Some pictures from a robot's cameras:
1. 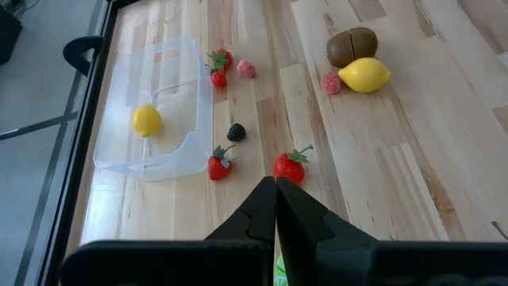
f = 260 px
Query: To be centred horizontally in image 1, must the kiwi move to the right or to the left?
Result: Left
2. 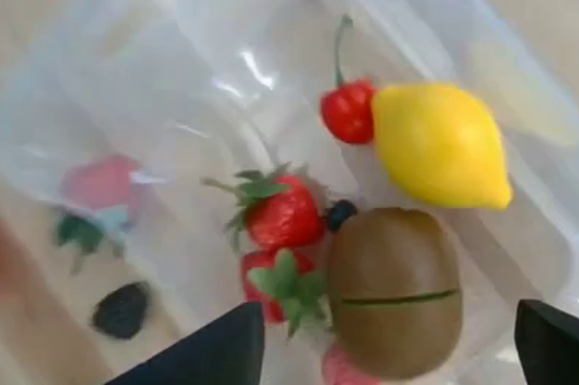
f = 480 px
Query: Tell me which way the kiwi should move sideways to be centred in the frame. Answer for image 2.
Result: Left
